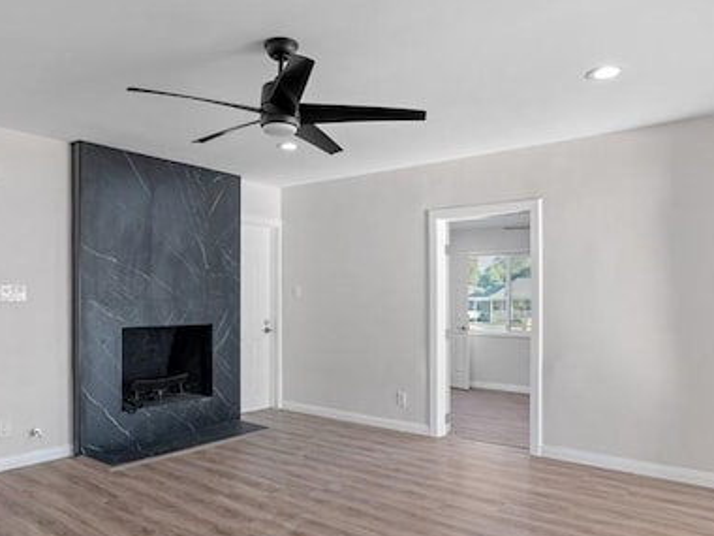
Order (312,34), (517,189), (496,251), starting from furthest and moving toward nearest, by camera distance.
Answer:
(496,251) > (517,189) > (312,34)

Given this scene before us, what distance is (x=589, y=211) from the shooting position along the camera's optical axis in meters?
4.43

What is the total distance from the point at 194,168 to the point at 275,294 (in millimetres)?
1721

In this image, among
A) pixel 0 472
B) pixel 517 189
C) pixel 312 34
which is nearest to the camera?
pixel 312 34

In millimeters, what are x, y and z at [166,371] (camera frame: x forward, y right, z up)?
(5434, -1866, -1016)

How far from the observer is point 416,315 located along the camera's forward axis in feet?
17.4

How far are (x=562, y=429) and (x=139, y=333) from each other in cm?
376

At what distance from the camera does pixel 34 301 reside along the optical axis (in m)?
4.24

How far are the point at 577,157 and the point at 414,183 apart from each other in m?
1.46

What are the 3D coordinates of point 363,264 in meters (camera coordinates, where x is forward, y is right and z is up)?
(5.70, 0.06, 0.03)

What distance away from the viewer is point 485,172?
4966mm

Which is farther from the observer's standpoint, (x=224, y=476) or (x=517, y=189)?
(x=517, y=189)

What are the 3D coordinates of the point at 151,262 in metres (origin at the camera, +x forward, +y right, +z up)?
(4.91, -1.80, 0.04)

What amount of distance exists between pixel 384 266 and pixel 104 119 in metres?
2.77

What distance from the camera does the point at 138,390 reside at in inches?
199

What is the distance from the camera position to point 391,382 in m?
5.44

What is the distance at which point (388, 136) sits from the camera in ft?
14.4

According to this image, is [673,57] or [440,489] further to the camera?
[440,489]

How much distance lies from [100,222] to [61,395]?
141cm

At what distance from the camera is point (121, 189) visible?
471 cm

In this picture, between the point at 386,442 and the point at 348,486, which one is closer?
the point at 348,486

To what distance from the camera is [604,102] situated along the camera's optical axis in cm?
366

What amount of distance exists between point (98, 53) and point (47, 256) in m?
2.09
